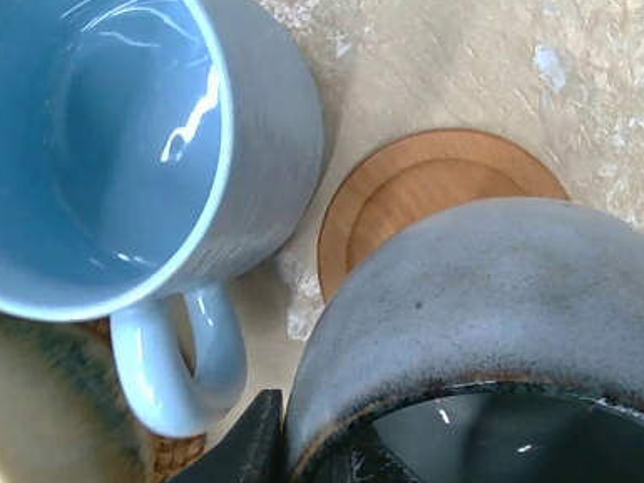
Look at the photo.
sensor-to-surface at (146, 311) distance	15.9 centimetres
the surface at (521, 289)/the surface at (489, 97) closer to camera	the surface at (521, 289)
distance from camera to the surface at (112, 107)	23.0 centimetres
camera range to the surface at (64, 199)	22.5 centimetres
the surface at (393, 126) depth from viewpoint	22.7 centimetres
